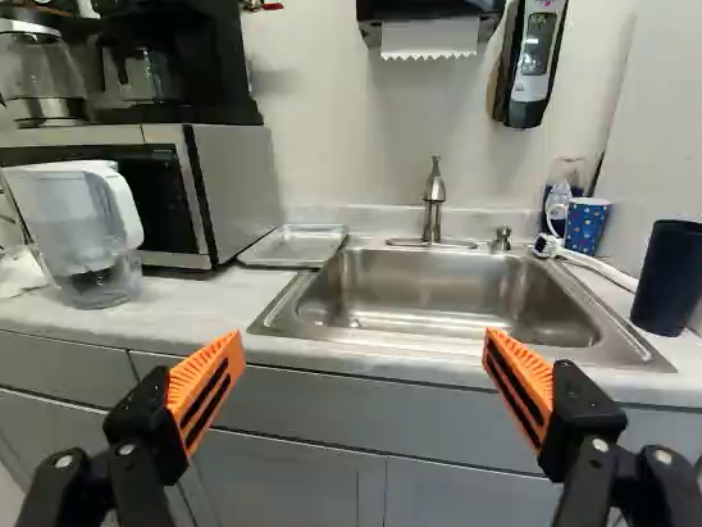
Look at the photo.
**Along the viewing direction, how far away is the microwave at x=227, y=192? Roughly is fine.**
700 millimetres

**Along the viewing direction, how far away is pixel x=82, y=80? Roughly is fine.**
712 millimetres

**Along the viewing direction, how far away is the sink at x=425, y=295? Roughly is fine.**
867 millimetres

